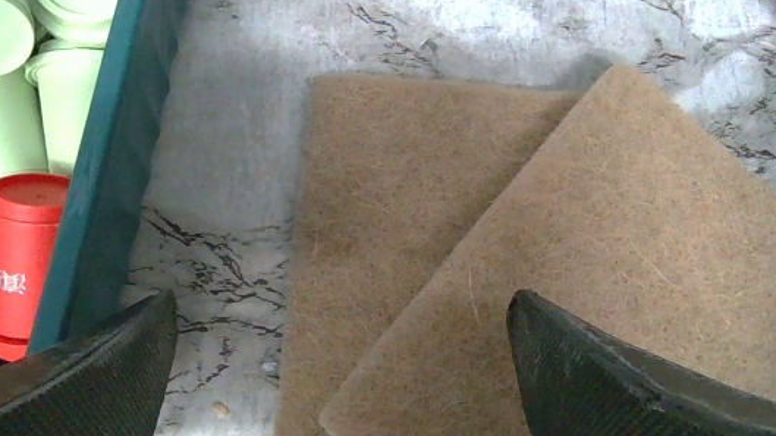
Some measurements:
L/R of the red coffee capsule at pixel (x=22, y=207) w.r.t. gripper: Left.
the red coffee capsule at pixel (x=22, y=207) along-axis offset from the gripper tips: 1.0 cm.
